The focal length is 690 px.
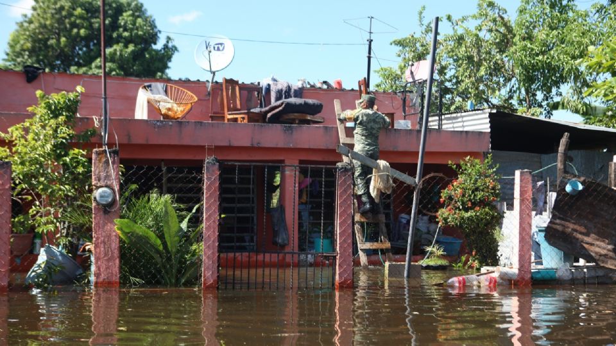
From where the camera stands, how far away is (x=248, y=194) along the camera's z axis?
45.8 feet

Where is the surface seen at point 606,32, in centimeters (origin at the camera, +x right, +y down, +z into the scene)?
(731, -345, 1691)

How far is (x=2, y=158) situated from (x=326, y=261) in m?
5.71

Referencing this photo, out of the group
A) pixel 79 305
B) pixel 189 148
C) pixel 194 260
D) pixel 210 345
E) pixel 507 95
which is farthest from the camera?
pixel 507 95

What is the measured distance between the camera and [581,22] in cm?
1789

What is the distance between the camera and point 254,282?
33.3 feet

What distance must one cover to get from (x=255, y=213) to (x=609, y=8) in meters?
11.5

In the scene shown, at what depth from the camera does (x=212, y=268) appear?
8.80 metres

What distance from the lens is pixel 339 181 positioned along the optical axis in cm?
916

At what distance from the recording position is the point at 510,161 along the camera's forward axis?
647 inches

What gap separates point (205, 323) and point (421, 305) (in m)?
2.70

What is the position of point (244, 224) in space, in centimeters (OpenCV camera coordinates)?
(-130, 105, 1409)

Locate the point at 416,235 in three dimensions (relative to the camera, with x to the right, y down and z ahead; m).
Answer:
(2.14, 1.23, 13.59)

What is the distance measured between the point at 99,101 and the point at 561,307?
34.3 ft

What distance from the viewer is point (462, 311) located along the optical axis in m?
7.83

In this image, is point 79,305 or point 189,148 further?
point 189,148

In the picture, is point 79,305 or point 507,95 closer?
point 79,305

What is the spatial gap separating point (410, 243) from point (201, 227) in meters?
2.93

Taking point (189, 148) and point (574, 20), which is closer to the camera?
point (189, 148)

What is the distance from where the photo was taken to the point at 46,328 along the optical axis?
6.41 m

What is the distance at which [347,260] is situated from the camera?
9148mm

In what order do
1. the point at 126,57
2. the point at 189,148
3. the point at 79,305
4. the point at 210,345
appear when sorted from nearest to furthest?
the point at 210,345, the point at 79,305, the point at 189,148, the point at 126,57

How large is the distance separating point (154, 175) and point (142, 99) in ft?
5.13
